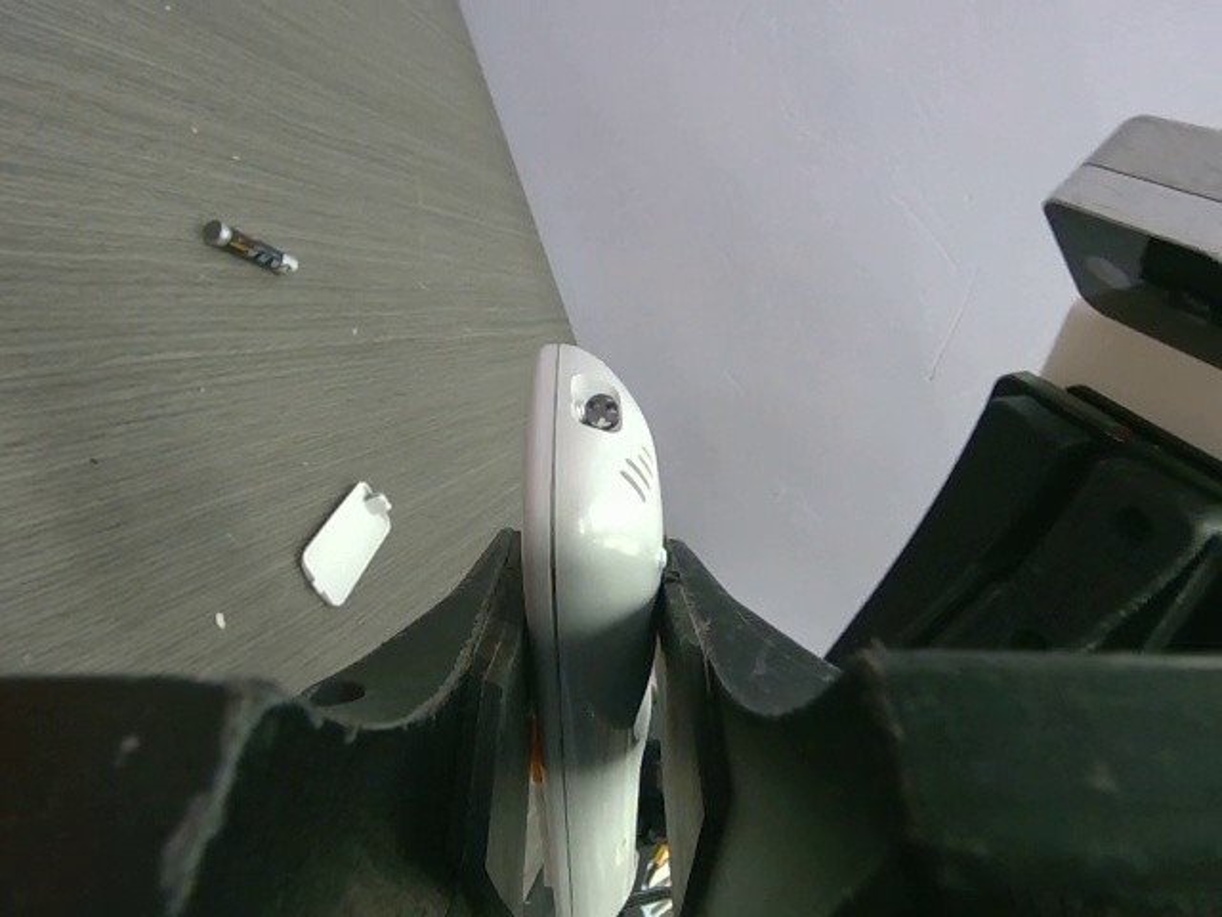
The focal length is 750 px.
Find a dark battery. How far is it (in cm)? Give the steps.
Position in the image: (218, 234)
Edge pixels: (204, 227), (294, 270)
Span in the image = sqrt((294 - 204)^2 + (270 - 227)^2) = 100 px
Actual span: about 4.0 cm
Distance from the camera = focal length * actual span / span in the image = 750 * 4.0 / 100 = 30.0 cm
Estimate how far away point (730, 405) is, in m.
0.741
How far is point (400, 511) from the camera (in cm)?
36.3
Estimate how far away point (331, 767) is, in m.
0.044
